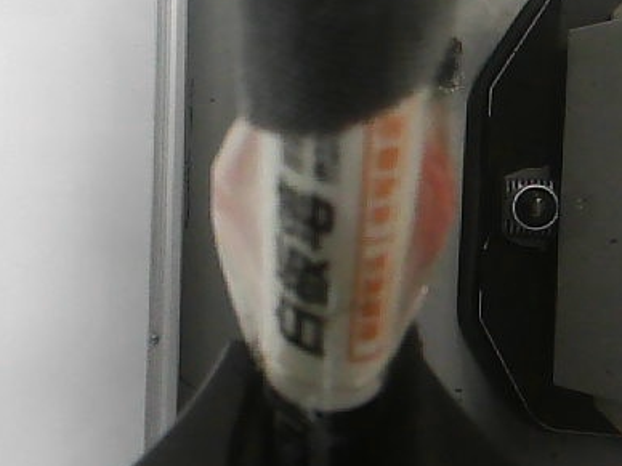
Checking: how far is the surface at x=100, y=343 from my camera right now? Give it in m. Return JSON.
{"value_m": 0.369}
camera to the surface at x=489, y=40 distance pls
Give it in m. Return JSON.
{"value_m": 1.059}
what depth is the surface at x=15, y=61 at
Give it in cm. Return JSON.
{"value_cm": 32.8}
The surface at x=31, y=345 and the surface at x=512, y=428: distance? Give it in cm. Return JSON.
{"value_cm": 83.2}
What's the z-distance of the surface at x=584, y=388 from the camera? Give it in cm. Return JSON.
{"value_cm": 78.2}
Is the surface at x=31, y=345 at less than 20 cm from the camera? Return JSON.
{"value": false}
